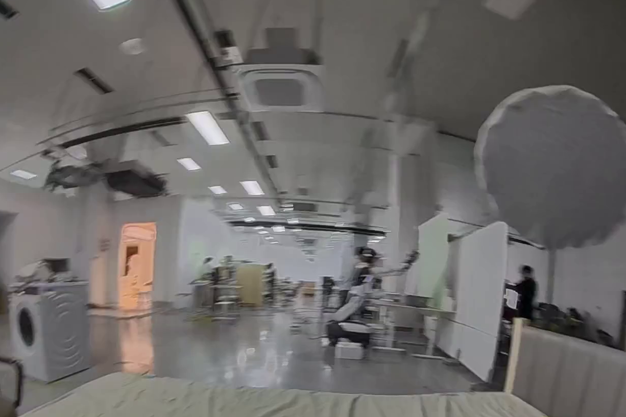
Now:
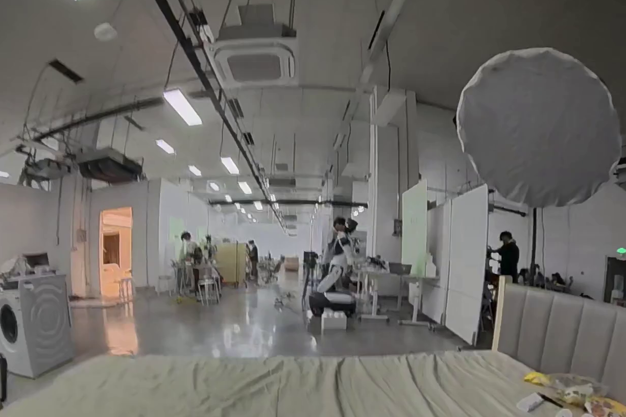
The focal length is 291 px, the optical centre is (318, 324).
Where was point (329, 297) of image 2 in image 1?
[345, 327]
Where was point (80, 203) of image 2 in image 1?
[104, 213]
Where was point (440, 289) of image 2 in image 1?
[456, 324]
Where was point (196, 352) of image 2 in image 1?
[211, 375]
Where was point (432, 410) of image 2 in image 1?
out of view
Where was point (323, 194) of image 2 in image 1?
[343, 220]
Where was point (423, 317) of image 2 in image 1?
[438, 351]
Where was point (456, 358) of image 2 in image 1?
[469, 400]
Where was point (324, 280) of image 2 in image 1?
[341, 310]
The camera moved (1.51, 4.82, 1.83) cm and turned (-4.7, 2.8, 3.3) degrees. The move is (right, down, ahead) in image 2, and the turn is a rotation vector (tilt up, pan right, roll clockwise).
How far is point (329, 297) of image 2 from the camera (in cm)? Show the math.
In image 1: (345, 327)
Lens distortion: small
Without the rotation = (345, 327) rotated by (4.7, -2.8, -3.3) degrees = (330, 302)
Disparity in y = 302 - 297 = 5 px, too small to triangulate
Depth ≈ 418.1 cm
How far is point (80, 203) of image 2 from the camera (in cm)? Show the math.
In image 1: (104, 213)
Lens distortion: too large to triangulate
Depth ≈ 517.7 cm
